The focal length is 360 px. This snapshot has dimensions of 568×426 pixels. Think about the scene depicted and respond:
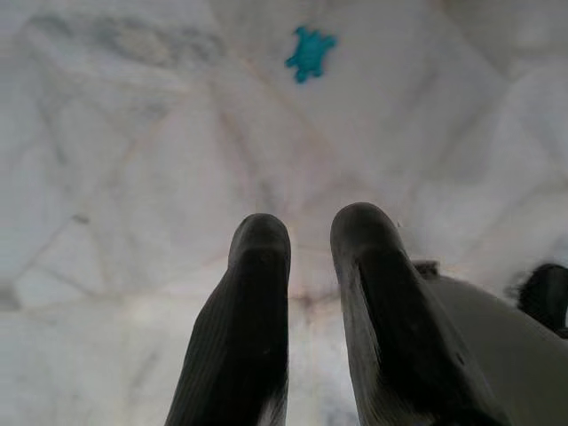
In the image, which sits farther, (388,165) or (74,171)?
(74,171)

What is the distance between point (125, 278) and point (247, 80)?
0.433m

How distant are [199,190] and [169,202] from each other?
63 mm

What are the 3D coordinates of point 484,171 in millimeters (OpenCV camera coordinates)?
(332, -68, 606)

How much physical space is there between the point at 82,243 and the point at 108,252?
0.057 m

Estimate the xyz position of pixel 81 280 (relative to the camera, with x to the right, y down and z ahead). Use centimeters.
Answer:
(-39.9, 13.2, 70.5)

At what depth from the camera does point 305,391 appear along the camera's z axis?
0.662m

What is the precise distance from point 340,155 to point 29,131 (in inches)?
23.65

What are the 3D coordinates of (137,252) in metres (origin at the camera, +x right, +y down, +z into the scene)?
(-0.282, 0.076, 0.686)

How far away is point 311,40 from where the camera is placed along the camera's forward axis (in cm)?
61.1

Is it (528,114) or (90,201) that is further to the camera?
(90,201)

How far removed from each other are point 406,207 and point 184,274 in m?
0.420

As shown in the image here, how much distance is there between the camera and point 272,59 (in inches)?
24.71

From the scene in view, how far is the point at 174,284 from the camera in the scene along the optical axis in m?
0.681

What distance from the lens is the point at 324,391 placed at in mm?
658

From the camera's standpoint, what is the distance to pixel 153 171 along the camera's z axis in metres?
0.669

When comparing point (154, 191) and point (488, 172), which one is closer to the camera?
point (488, 172)

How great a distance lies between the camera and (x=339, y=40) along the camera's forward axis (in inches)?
24.14

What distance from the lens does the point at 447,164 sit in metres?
0.610

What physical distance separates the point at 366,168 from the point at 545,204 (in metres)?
0.301

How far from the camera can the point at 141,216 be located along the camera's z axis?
0.679m
